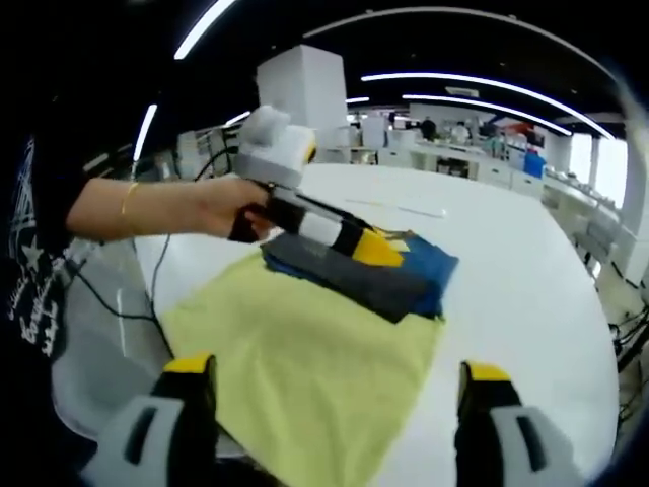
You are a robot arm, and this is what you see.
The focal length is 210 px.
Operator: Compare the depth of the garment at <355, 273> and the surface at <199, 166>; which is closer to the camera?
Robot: The garment at <355, 273>.
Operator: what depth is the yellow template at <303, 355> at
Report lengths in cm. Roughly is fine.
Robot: 21 centimetres.
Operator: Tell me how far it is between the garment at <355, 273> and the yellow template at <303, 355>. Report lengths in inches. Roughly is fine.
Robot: 6 inches.
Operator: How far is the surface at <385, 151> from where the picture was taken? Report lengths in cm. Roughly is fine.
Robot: 218 centimetres.
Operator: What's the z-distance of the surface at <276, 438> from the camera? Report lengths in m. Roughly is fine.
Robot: 0.13 metres.
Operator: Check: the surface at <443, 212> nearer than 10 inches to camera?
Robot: No.
